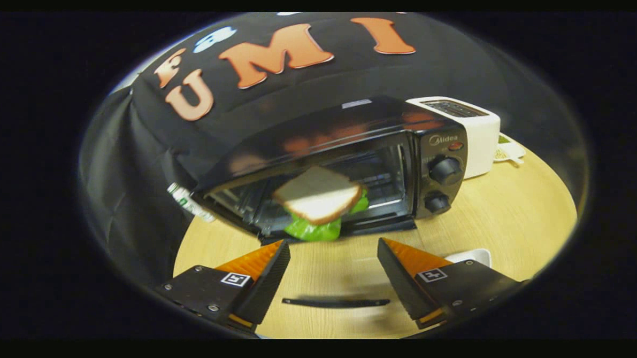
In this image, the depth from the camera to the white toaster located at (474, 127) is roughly 17.4cm.
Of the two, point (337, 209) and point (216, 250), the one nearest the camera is point (337, 209).
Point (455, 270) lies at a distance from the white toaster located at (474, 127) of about 24.4cm.
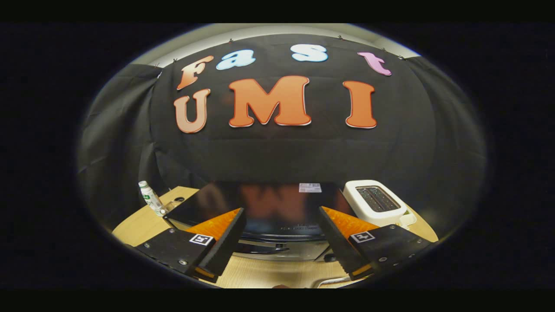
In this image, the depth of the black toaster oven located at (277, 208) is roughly 29.6cm.
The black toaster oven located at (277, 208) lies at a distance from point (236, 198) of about 11.3cm.
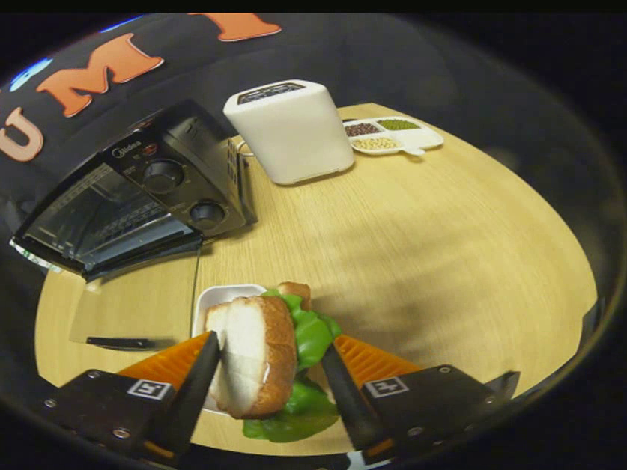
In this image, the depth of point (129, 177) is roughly 17.1cm.
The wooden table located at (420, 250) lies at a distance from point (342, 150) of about 16.6cm.
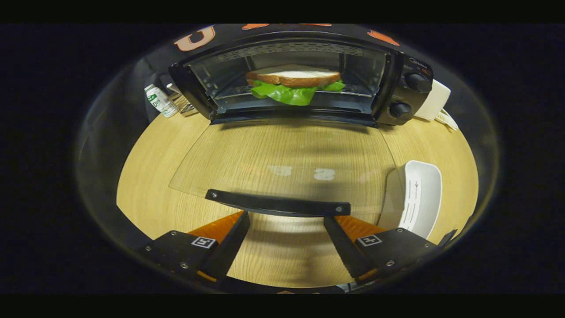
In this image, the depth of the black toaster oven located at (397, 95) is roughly 12.8cm.
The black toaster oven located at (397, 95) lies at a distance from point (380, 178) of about 13.7cm.
